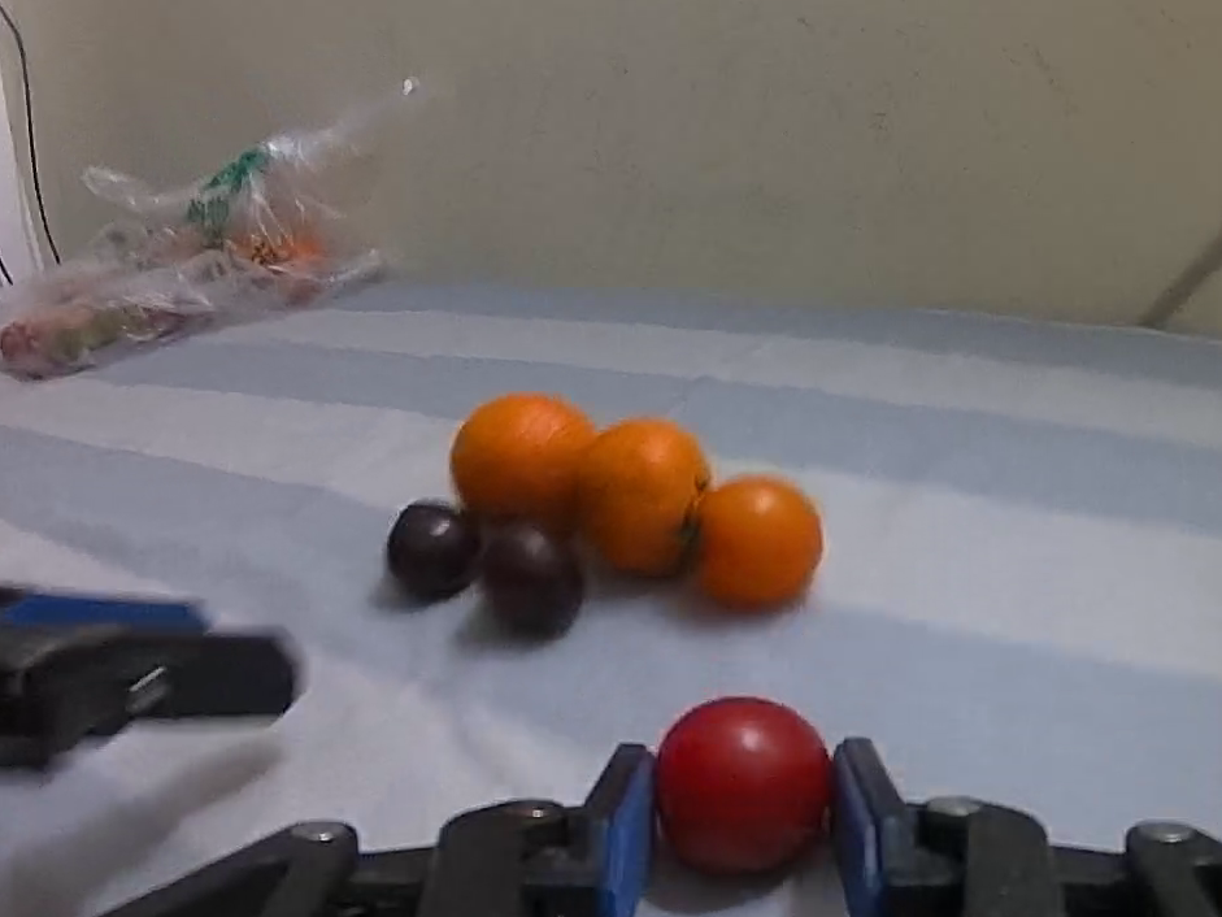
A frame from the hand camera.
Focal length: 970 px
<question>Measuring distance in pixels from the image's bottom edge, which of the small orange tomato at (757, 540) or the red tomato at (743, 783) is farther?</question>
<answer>The small orange tomato.</answer>
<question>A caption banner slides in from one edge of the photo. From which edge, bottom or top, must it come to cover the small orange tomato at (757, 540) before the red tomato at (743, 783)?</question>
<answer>Top.</answer>
